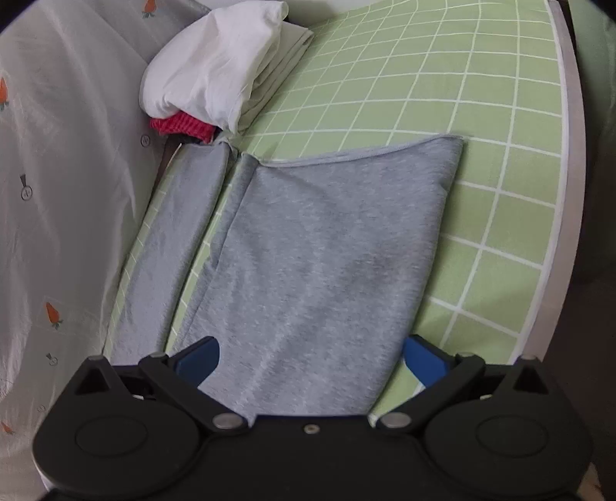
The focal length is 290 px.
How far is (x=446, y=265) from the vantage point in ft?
0.509

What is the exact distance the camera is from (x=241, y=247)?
270mm

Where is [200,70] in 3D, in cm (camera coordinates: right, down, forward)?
(-18.1, -30.8, 34.2)

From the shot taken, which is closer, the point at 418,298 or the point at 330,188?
the point at 418,298

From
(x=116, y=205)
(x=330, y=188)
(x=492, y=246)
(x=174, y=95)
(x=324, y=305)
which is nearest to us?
(x=492, y=246)

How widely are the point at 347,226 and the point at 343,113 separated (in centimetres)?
13.2

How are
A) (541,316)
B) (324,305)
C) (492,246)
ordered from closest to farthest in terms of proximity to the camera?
(541,316)
(492,246)
(324,305)

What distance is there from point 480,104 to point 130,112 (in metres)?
0.604

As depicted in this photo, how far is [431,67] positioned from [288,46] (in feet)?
0.835

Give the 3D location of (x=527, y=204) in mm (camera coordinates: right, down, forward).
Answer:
(123, -37, 130)

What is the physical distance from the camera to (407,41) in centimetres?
23.4

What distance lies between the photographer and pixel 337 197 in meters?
0.222

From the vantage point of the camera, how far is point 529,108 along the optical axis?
0.451ft

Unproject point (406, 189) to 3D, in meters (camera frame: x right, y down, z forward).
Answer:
(0.060, -0.052, 0.178)

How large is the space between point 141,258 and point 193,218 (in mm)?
219

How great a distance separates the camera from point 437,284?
0.509 ft

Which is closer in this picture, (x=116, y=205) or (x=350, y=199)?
(x=350, y=199)

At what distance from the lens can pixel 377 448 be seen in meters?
0.047

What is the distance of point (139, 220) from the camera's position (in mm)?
543

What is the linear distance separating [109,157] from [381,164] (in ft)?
1.794

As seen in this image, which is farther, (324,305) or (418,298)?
(324,305)

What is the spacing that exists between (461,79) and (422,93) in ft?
0.129

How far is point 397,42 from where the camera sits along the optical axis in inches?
9.55
